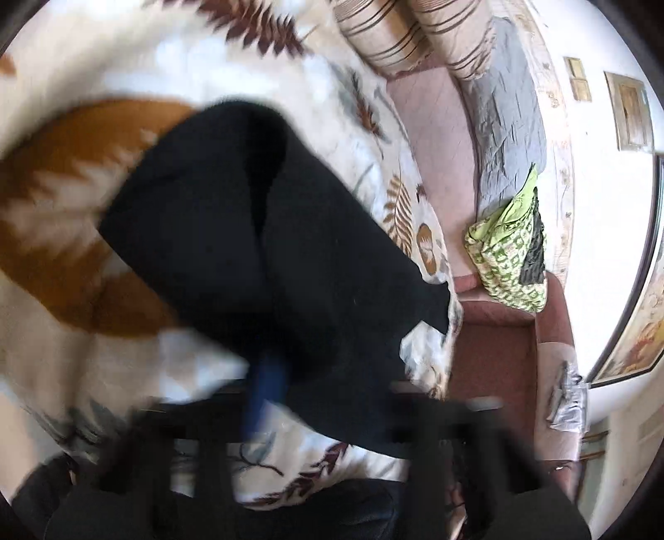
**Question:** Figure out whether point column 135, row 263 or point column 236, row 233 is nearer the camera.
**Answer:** The nearer one is point column 135, row 263.

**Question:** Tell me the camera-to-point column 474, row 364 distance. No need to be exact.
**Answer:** Somewhere near 745 mm.

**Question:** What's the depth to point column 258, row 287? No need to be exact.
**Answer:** The camera is 123 mm from point column 258, row 287.

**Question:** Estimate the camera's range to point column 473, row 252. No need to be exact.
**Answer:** Estimated at 642 mm.

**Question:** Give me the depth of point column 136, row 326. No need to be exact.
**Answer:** 83 mm from the camera.

